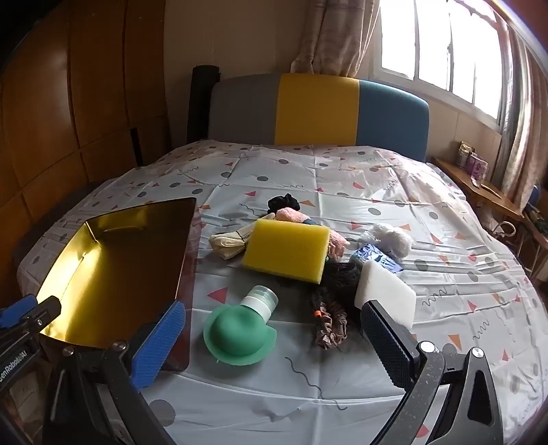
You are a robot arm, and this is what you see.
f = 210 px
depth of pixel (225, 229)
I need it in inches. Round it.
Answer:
14 in
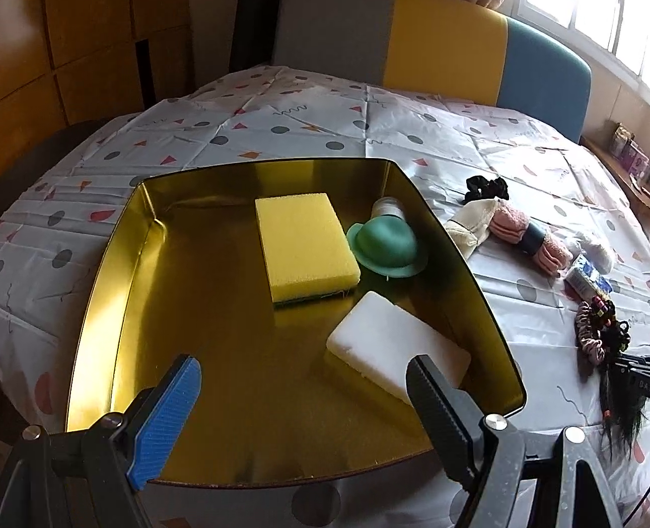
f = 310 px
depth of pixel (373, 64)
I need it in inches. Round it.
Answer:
32 in
